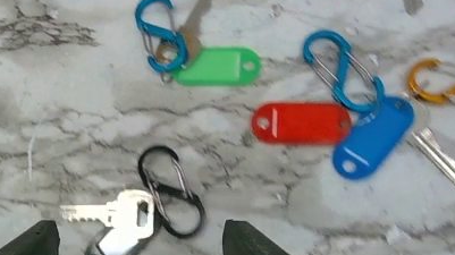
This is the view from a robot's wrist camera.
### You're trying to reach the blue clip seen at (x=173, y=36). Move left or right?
It's right for the blue clip seen at (x=173, y=36).

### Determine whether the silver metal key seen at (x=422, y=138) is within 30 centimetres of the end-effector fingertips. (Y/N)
Y

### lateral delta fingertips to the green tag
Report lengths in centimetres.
From here, 4.0 centimetres to the right.

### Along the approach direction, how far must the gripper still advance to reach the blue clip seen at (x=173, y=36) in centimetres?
Estimated 13.2 centimetres.

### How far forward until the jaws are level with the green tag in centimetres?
The green tag: 11.8 centimetres.

